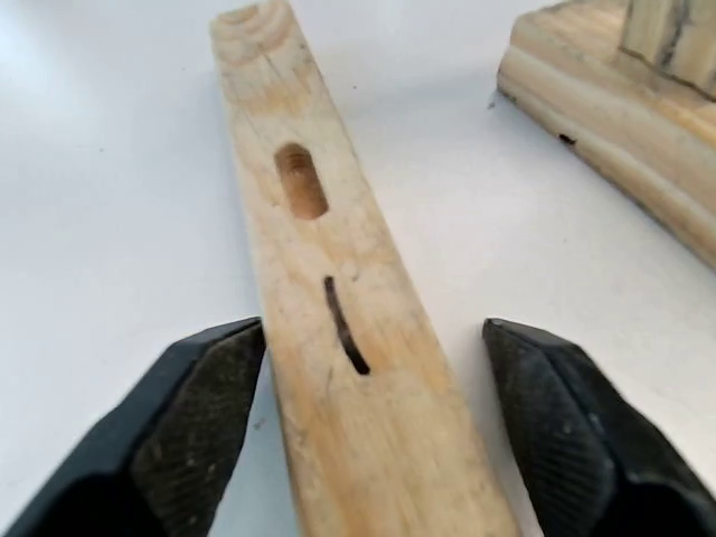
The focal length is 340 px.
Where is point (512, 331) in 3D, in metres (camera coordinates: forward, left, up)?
(0.081, -0.035, -0.009)

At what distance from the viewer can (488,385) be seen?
0.309ft

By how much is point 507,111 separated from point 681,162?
2.62 inches

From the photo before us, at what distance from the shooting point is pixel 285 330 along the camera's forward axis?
0.265 ft

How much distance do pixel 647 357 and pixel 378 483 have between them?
82 mm

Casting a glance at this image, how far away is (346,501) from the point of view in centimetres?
6.4

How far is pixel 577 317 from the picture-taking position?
0.099 m

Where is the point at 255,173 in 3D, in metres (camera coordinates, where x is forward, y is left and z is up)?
(0.101, 0.034, 0.036)

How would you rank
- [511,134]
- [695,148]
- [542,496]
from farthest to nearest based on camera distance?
[511,134] > [695,148] > [542,496]

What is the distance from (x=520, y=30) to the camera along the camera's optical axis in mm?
128

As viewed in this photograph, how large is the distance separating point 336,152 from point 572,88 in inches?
3.47

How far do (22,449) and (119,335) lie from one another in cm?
3.9

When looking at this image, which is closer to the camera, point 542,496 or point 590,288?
point 542,496

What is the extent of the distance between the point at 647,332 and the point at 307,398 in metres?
0.096

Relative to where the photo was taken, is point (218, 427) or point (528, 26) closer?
point (218, 427)

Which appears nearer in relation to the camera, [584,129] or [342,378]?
[342,378]

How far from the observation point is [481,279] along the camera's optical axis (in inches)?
4.17

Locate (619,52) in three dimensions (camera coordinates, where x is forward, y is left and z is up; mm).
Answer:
(110, -83, 80)

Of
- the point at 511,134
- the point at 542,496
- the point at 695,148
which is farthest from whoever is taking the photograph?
the point at 511,134

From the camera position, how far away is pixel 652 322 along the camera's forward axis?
0.318 feet

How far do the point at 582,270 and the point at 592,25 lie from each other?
9.1 cm

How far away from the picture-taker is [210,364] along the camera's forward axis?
0.223 ft

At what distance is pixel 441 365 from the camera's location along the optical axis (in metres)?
0.081
